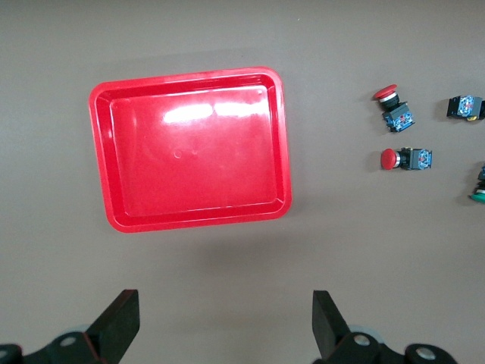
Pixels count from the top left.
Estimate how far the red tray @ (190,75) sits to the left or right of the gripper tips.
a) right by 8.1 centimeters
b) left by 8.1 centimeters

b

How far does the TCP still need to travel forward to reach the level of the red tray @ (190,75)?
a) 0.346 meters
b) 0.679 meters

a

